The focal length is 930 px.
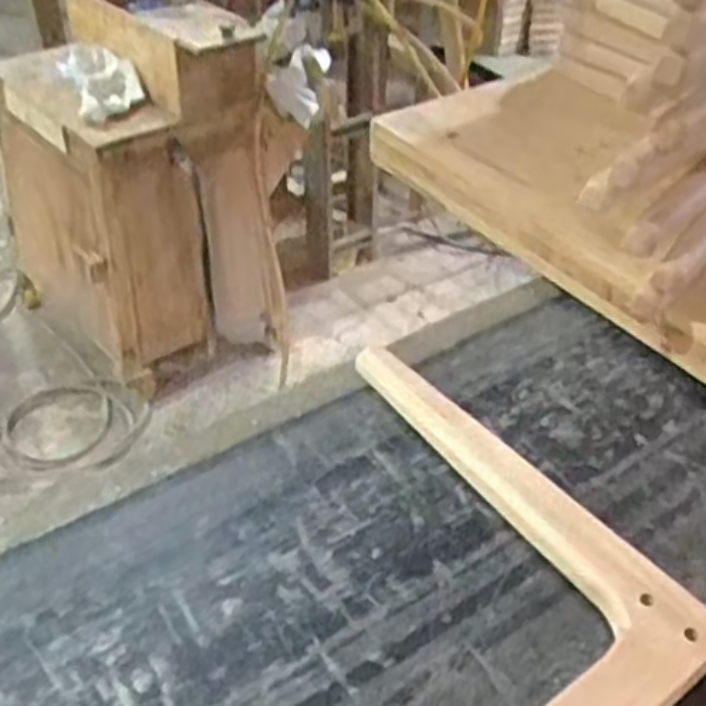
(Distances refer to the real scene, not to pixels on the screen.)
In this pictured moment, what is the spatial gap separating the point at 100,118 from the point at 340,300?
0.73 m

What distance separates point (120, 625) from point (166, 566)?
6.1 cm

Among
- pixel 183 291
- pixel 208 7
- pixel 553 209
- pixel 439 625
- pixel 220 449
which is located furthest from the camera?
pixel 183 291

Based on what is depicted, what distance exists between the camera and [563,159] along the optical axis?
3.674 feet

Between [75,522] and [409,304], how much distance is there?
1.44 metres

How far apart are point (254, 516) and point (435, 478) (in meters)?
0.16

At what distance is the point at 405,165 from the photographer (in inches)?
45.52

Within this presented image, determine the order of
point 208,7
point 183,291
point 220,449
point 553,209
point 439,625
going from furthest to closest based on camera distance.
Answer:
1. point 183,291
2. point 208,7
3. point 553,209
4. point 220,449
5. point 439,625

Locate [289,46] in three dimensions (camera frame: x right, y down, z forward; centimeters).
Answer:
(-11.8, -57.2, 175.0)

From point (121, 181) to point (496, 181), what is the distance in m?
0.77

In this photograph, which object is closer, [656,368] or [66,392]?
[656,368]

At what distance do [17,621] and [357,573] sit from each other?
260 millimetres

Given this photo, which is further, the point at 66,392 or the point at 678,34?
the point at 66,392

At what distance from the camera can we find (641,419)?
0.90 m

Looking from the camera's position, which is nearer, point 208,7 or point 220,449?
point 220,449

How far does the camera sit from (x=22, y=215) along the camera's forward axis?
74.80 inches

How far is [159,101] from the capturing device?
1.61 m

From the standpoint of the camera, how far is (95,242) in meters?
1.67

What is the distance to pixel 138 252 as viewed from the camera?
66.44 inches

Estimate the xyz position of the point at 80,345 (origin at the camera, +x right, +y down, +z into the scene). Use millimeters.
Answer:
(-577, -15, 2003)

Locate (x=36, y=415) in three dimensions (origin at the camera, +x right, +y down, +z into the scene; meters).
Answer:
(-0.625, 0.124, 1.871)

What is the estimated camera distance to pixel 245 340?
201.3 cm

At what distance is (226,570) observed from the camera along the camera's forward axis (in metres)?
0.75
